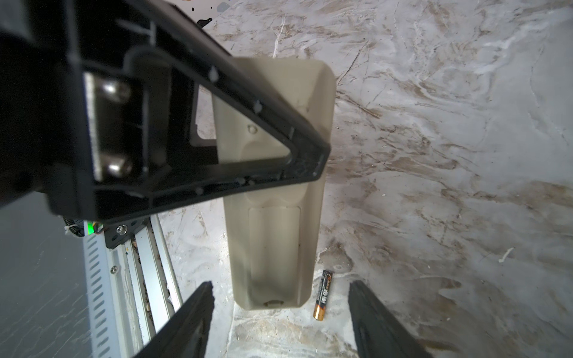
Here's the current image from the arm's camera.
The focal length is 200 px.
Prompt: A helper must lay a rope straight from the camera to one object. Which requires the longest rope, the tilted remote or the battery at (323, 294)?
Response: the battery

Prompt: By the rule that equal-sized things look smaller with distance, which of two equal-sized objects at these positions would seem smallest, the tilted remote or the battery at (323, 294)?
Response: the battery

